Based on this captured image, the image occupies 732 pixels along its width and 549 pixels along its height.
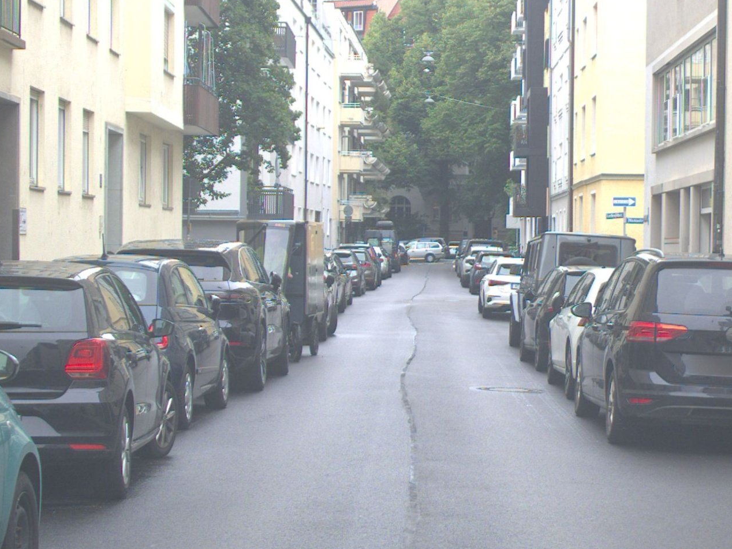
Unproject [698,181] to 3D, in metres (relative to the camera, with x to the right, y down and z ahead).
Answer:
(7.14, -1.98, 42.30)

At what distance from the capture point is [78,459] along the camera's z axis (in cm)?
1164

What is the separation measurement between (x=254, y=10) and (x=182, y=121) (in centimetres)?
944

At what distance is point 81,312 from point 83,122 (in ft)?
74.0

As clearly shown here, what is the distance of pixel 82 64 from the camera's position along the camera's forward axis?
3328cm

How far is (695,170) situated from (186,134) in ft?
39.9

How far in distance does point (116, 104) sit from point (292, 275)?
962cm

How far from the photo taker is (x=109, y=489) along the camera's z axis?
11821 millimetres

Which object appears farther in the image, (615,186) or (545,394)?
(615,186)

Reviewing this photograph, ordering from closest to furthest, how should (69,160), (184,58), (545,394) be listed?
(545,394) → (69,160) → (184,58)

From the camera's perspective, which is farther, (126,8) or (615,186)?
(615,186)

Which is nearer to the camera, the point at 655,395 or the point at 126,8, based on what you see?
the point at 655,395

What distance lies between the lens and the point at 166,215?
143 ft

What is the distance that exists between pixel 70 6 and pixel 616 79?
117 feet

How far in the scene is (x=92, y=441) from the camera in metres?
11.7

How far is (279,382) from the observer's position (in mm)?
21705

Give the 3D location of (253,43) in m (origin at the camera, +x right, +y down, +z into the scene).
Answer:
(-2.93, -5.95, 51.44)

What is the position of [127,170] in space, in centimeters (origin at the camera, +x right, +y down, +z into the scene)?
(-474, -206, 3946)

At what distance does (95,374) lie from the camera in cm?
1179

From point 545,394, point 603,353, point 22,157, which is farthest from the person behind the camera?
point 22,157

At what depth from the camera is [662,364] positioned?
15855 millimetres

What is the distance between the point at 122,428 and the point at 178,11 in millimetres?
30424

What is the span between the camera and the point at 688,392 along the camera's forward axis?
15.7 m
